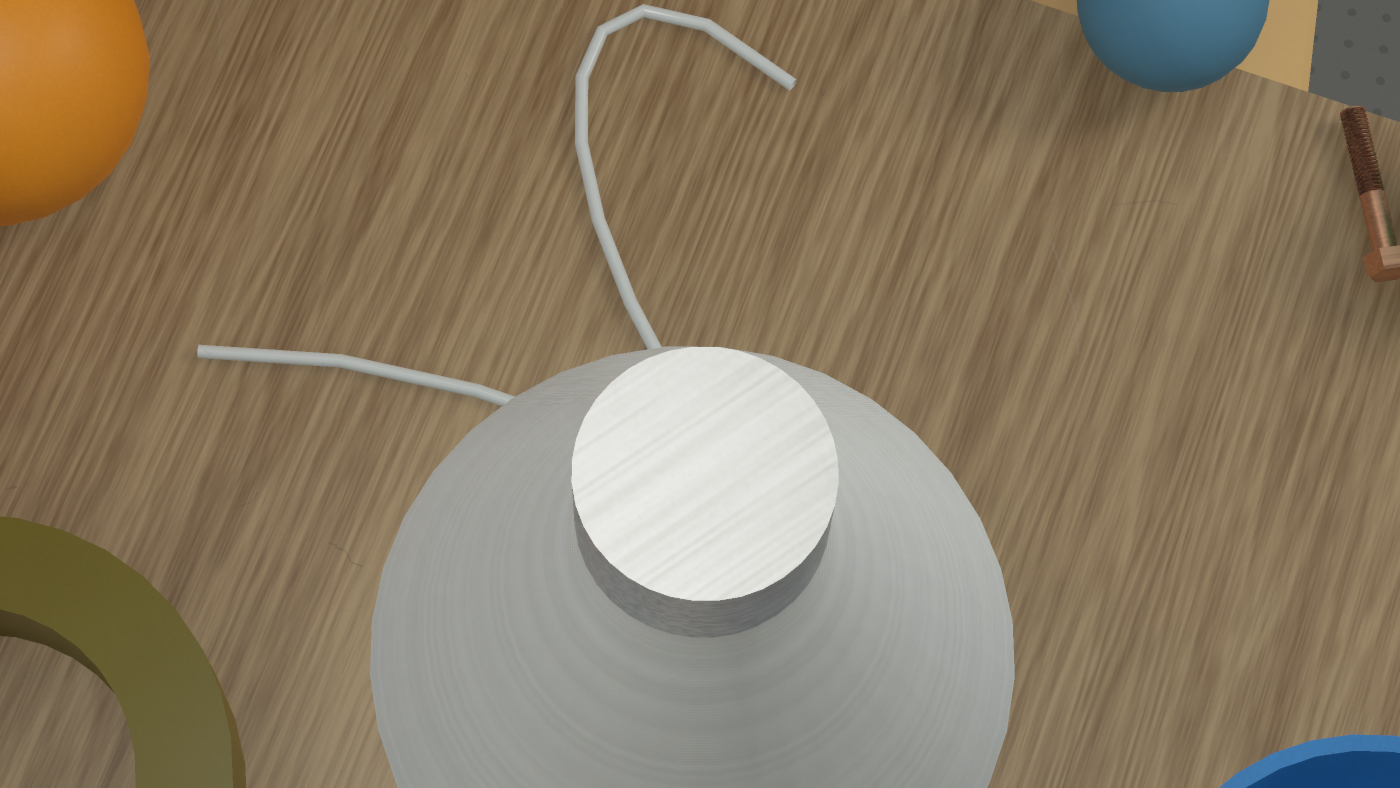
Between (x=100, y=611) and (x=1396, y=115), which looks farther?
(x=1396, y=115)

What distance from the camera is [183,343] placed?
2.219 ft

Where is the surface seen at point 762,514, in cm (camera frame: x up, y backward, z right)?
(-1.3, -34.1, 0.7)

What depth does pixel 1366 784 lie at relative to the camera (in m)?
0.563

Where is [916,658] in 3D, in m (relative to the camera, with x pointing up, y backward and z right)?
(-0.034, -0.388, 0.027)

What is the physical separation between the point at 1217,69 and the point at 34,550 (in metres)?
0.277

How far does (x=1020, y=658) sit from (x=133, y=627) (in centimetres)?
18.8

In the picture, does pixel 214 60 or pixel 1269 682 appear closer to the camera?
pixel 1269 682

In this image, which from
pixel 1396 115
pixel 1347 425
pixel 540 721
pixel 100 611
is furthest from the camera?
pixel 1396 115

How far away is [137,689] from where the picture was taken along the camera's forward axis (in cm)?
62.6

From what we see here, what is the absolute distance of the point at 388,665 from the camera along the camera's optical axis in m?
0.409

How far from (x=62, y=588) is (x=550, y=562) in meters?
0.287

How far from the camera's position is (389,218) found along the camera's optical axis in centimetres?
68.7

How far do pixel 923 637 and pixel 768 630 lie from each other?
39mm

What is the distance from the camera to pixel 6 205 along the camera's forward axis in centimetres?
64.9

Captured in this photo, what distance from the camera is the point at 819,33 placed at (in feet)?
2.312

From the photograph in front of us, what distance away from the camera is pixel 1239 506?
2.194ft
